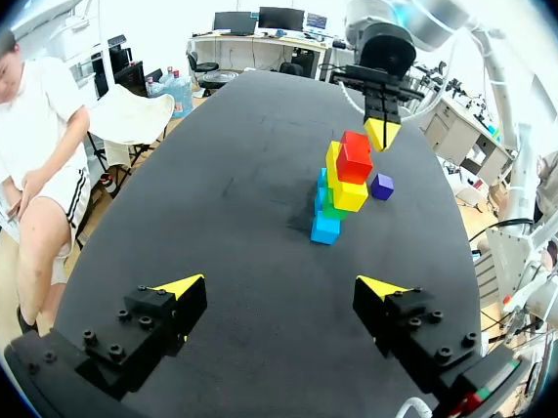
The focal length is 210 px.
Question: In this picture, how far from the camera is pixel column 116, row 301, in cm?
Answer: 18.1

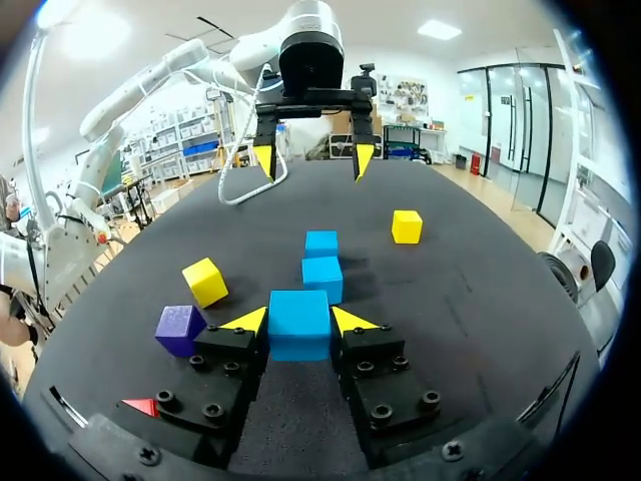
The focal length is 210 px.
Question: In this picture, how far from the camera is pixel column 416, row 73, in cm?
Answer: 308.4

